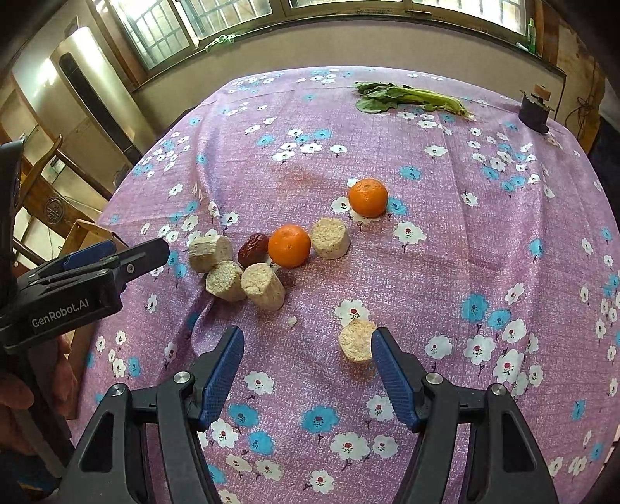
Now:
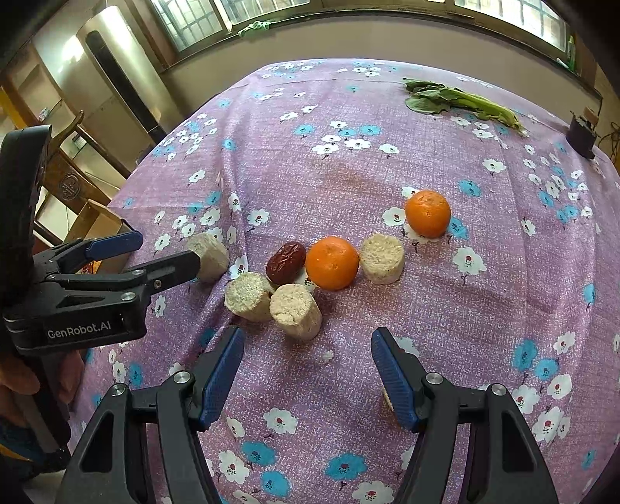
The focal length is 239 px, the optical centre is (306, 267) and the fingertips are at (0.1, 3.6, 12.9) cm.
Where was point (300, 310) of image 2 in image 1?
[264, 282]
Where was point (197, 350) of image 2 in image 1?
[186, 332]
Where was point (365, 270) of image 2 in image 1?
[315, 249]
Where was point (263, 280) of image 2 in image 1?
[235, 266]
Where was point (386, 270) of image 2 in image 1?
[331, 245]
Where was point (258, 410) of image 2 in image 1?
[239, 374]
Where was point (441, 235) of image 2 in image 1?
[382, 215]
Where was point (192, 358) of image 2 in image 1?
[182, 339]
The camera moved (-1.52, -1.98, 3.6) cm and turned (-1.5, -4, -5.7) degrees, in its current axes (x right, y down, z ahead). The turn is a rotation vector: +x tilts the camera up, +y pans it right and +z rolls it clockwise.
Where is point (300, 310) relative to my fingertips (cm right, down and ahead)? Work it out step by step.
In image 1: (264, 282)
Lens distortion: small
Without the rotation = (264, 282) rotated by (1.5, 4, 5.7) degrees = (280, 272)
Disparity in y = 272 - 310 = -38 px
Pixels from centre = 272 - 267 = 5 px
Depth = (focal length * move down - pixels from centre * move ahead) / disparity = (239 * (-1.98) - 5 * 3.6) / (-38) = (-473.22 - 18) / (-38) = -491.22 / (-38) = 12.9 cm
Right of the camera = (x - centre x) * depth / focal length = (300 - 306) * 12.9 / 239 = -0.3 cm
Down from the camera = (y - centre y) * depth / focal length = (310 - 267) * 12.9 / 239 = 2.3 cm
From the fingertips = (right, down, depth) - fingertips = (-0.3, 2.3, 12.9) - (0.1, 3.6, 12.9) = (-0.4, -1.3, 0.0) cm
Between the fingers? maybe
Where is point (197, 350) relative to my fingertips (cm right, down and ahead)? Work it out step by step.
In image 1: (186, 332)
Lens distortion: too large to triangulate
Depth by eye ~ 14.6 cm
Right of the camera ~ -7.5 cm
Down from the camera ~ 5.7 cm
From the fingertips = (right, down, depth) - fingertips = (-7.5, 5.7, 14.6) - (0.1, 3.6, 12.9) = (-7.6, 2.1, 1.7) cm
Between the fingers? no
